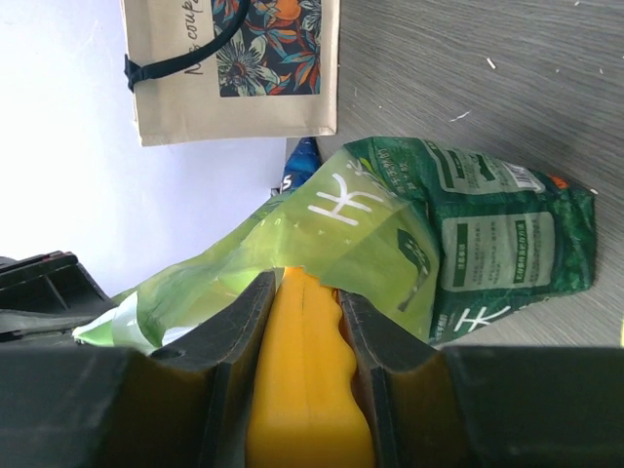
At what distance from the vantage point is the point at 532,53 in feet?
0.82

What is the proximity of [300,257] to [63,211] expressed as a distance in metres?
0.77

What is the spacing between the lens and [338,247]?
15.6 centimetres

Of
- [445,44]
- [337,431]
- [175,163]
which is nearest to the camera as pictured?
[337,431]

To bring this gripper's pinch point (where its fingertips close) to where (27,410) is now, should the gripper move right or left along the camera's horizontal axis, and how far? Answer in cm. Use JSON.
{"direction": "left", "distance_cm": 2.1}

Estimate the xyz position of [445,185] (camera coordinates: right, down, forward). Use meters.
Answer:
(0.069, -0.025, 0.201)

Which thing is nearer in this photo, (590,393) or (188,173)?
(590,393)

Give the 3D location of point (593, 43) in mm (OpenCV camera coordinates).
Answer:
(160, -109, 217)

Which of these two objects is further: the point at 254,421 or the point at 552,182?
the point at 552,182

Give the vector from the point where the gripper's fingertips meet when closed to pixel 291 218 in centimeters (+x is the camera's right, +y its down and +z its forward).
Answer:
(-0.7, -2.4, 1.8)

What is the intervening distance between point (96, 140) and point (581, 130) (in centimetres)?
73.7

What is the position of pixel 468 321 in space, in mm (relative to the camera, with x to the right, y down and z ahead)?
(91, 51, 223)

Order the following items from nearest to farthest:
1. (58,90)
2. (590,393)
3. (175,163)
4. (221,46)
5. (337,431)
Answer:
(590,393) → (337,431) → (221,46) → (58,90) → (175,163)

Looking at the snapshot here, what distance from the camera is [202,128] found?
1.562 ft

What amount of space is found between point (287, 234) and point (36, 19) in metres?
0.65

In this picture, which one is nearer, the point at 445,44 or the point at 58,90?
the point at 445,44

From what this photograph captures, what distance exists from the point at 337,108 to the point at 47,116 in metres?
0.50

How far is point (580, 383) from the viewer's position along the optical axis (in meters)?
0.03

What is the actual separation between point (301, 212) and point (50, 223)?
774 mm

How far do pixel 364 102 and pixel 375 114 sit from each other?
3.2cm

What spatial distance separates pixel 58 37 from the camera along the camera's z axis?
58.6 centimetres

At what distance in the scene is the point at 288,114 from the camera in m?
0.51

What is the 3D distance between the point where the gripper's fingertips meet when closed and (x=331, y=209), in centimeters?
3.9

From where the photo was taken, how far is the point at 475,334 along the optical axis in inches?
13.51

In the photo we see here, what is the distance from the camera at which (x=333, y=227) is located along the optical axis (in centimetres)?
16.3

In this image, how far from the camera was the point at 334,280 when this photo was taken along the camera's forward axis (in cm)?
14.0

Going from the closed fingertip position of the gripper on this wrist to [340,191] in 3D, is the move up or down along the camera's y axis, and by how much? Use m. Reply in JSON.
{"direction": "up", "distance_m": 0.038}
